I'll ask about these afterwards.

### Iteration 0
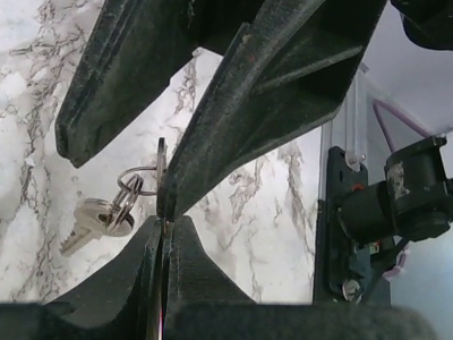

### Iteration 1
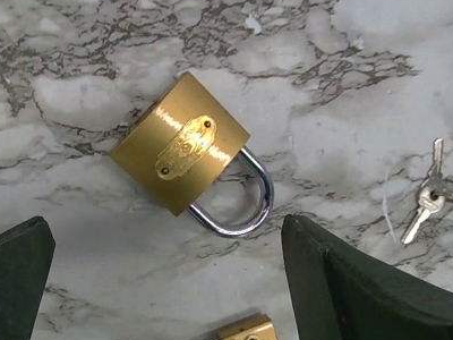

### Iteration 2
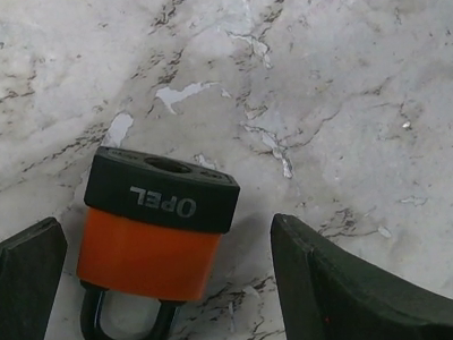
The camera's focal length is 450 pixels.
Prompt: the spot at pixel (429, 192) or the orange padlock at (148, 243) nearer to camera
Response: The orange padlock at (148, 243), it seems.

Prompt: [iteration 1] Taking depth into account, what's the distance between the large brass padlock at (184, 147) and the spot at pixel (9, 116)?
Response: Somewhere around 2.8 inches.

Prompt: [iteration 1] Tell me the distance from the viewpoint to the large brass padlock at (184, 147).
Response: I'd estimate 7.1 inches.

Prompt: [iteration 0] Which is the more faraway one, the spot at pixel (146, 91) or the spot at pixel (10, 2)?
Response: The spot at pixel (10, 2) is further.

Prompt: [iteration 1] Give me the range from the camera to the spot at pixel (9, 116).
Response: Somewhere near 6.8 inches.

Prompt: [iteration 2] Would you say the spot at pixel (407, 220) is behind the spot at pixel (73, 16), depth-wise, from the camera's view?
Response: Yep.

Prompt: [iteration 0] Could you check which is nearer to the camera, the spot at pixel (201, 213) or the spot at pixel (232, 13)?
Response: The spot at pixel (232, 13) is nearer.

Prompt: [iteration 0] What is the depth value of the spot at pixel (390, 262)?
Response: Its depth is about 21.5 inches.

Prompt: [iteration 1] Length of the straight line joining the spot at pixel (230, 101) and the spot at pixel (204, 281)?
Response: Close to 3.3 inches.

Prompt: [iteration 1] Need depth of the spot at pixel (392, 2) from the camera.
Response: I'd say 8.9 inches.

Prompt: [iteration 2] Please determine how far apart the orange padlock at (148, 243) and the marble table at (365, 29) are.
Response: roughly 4.1 inches

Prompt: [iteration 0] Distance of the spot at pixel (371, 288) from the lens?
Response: Close to 20.2 inches.

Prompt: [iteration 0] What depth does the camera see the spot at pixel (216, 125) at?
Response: Close to 4.0 inches.

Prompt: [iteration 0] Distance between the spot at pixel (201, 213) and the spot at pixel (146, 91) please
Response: 11.4 inches or so.

